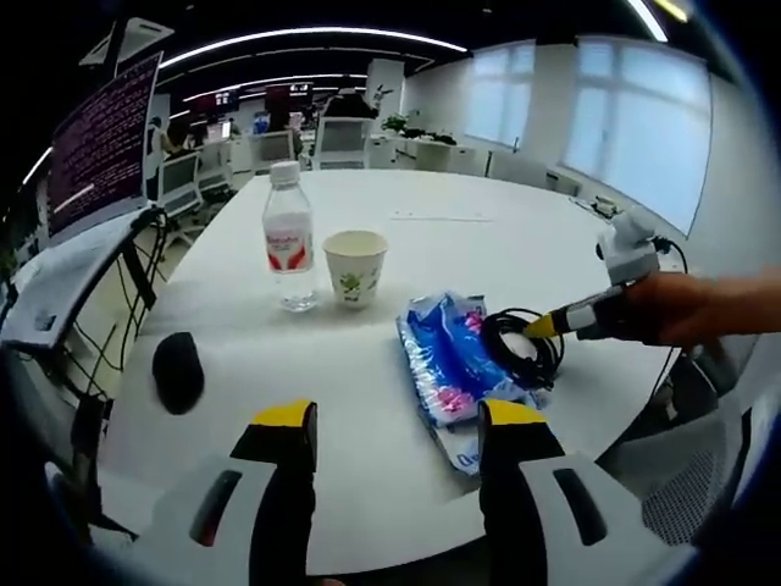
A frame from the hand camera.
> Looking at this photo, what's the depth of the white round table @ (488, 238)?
554 mm
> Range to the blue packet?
235 mm
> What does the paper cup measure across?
60 mm
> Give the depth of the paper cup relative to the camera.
279 mm
